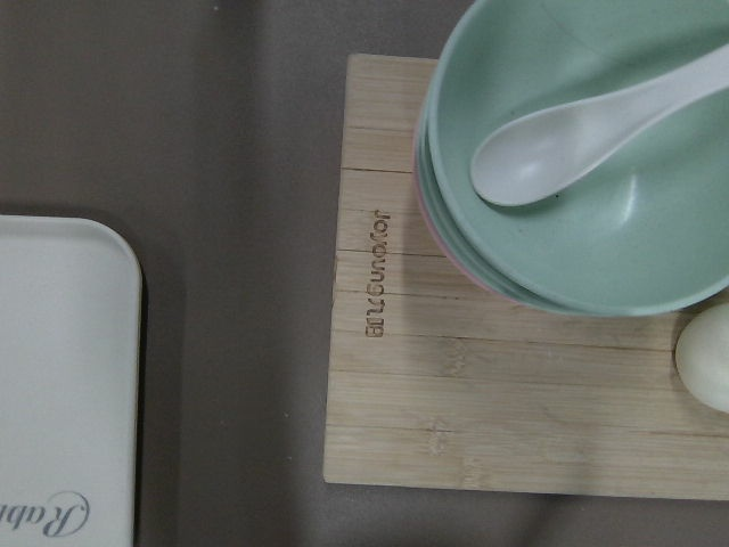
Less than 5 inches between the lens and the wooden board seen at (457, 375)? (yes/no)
No.

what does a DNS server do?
It translates domain names into IP addresses.

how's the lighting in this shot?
fairly dim

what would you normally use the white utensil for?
eating or serving food

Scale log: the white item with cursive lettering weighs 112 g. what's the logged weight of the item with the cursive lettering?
112 g

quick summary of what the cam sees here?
A stack of mostly green bowls with a white spoon in the top one sits on a wooden board, with a rounded white object at the right edge and a white tray to the left on a dark surface.

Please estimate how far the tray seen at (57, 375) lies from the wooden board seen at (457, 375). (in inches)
9.0 inches.

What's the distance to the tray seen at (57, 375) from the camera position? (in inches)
11.8 inches.

